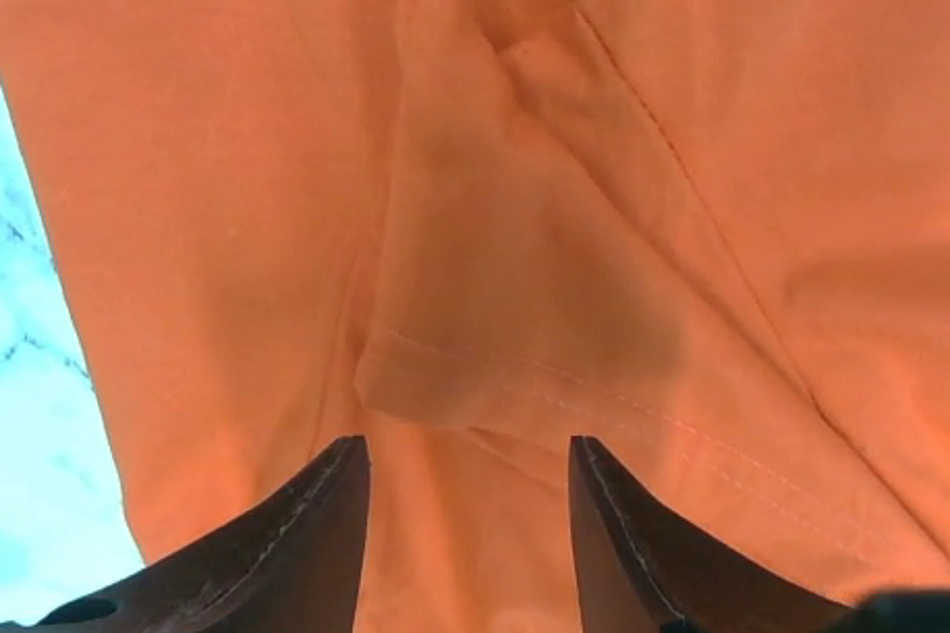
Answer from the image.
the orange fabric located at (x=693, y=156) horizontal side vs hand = right
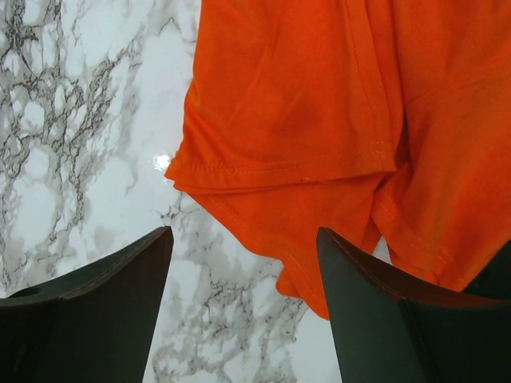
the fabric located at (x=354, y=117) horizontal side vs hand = right
